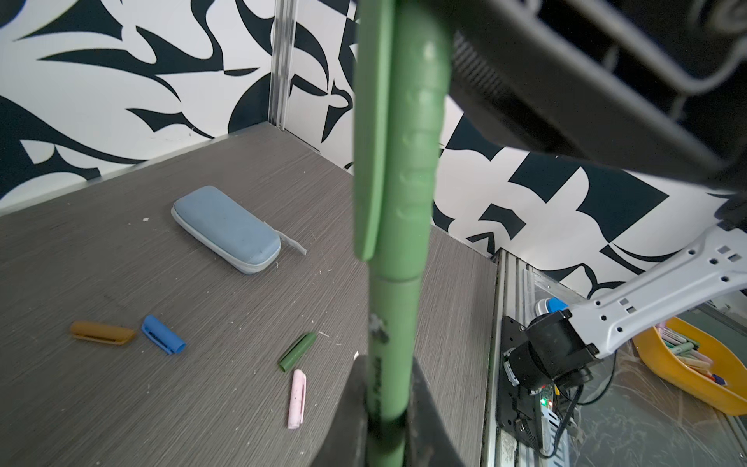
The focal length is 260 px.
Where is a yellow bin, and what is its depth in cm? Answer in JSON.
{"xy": [687, 364], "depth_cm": 59.0}
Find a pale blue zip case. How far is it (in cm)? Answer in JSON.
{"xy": [226, 229], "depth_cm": 40.7}
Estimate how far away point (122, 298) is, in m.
0.331
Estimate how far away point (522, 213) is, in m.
0.640
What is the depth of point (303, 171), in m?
0.636
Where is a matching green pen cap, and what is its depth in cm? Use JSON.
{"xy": [297, 352], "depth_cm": 35.2}
